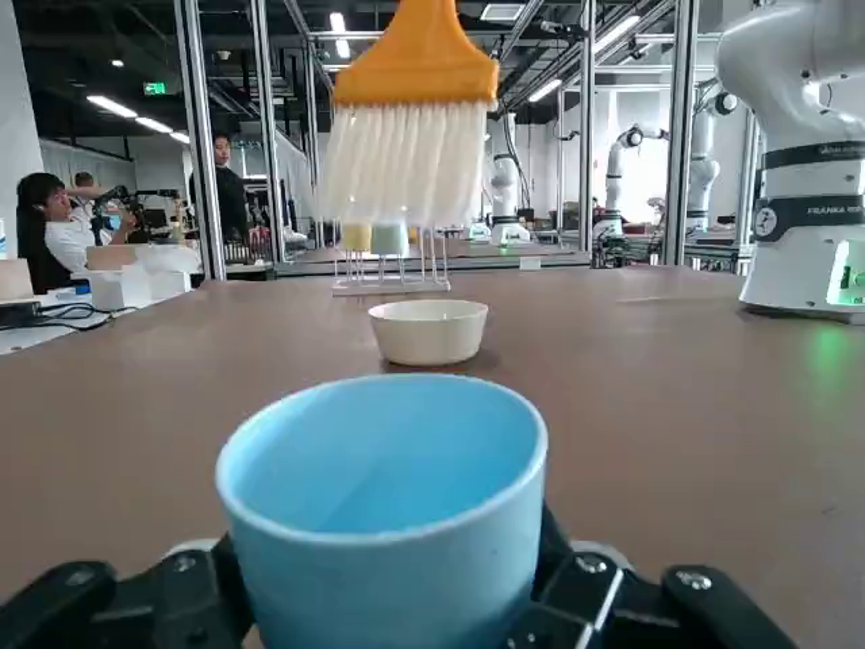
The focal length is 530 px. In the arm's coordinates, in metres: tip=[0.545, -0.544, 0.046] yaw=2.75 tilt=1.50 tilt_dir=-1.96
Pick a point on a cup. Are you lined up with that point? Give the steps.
Cup: at (385, 502)
Going straight down, the gripper lands at: (407, 502)
Offset right in the image ≈ -0.005 m
Offset up in the image ≈ -0.008 m
Image right, in the arm's axes = (cos(yaw), sin(yaw)) = (cos(2.75), sin(2.75)) = (-0.924, 0.382)
Image up, in the arm's axes = (-sin(yaw), cos(yaw)) = (-0.382, -0.924)
Move = offset right × image right + offset up × image up = -0.005 × (-0.924, 0.382) + (-0.008) × (-0.382, -0.924) = (0.008, 0.005) m
Goal = tip + move = (0.545, -0.544) + (0.008, 0.005) = (0.553, -0.539) m
Length of the move = √(0.008² + 0.005²) = 0.009 m
Lined up (within 0.02 m)? 0.009 < 0.02, so yes
